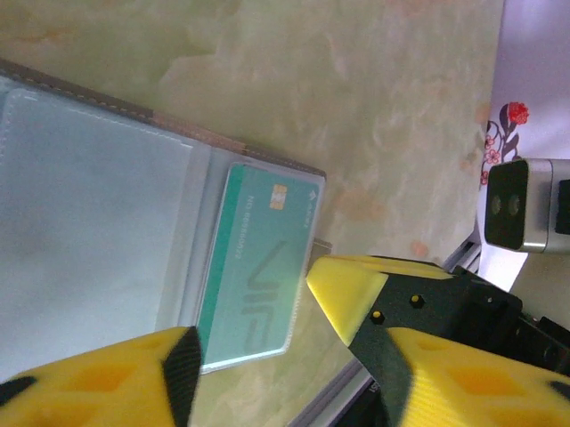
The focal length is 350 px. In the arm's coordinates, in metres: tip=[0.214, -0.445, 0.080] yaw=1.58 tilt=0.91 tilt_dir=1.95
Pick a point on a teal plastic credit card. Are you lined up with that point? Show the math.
Teal plastic credit card: pixel (260, 251)
Spot straight below the gripper: (180, 272)
Gap right in the picture ≈ 0.040 m
Gap up in the picture ≈ -0.001 m
Picture right, in the arm's axes = (cos(yaw), sin(yaw)) = (cos(1.58), sin(1.58)) = (-0.009, 1.000)
Picture up, in the arm's axes = (-sin(yaw), cos(yaw)) = (-1.000, -0.009)
Move = gap right × picture right + gap up × picture up = 0.040 × (-0.009, 1.000) + (-0.001) × (-1.000, -0.009) = (0.001, 0.040) m
Goal = tip + move = (0.214, -0.445) + (0.001, 0.040) = (0.215, -0.405) m
Distance to move = √(0.001² + 0.040²) = 0.040 m
Lined up (within 0.02 m)? 0.040 ≥ 0.02, so no
